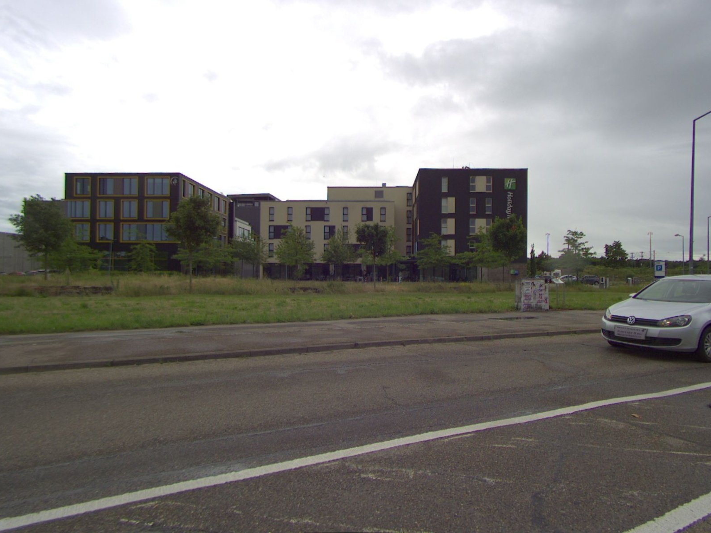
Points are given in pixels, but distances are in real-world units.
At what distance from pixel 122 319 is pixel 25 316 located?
8.18 ft

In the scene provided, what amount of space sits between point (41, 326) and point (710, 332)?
12839 millimetres

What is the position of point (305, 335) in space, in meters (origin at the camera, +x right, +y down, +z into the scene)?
(-0.94, 1.27, 8.33)

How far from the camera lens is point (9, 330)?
8.57m

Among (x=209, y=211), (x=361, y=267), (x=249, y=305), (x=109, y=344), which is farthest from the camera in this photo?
(x=361, y=267)

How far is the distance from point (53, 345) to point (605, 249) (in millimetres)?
64370

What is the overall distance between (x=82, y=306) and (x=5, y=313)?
7.63 feet

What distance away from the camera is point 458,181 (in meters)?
64.3

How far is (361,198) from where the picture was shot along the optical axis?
7476 cm

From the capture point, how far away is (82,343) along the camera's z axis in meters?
7.26

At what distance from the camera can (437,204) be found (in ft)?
211

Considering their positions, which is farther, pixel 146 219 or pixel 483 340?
pixel 146 219

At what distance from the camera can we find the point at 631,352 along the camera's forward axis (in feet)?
25.4

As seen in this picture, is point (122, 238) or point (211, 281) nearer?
point (211, 281)

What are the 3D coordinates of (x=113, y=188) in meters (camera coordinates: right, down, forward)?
(-37.01, -11.48, 66.80)

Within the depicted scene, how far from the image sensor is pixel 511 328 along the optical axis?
9.92 metres

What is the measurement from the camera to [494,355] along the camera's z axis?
708cm

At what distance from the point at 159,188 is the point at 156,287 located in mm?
49230

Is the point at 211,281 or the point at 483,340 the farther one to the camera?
the point at 211,281

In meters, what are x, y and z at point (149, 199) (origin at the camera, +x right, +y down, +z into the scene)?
(-31.16, -9.77, 66.20)

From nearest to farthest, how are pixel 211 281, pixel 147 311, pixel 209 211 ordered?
pixel 147 311 < pixel 209 211 < pixel 211 281

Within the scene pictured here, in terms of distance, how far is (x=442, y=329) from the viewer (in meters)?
9.21

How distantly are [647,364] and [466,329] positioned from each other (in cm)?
336
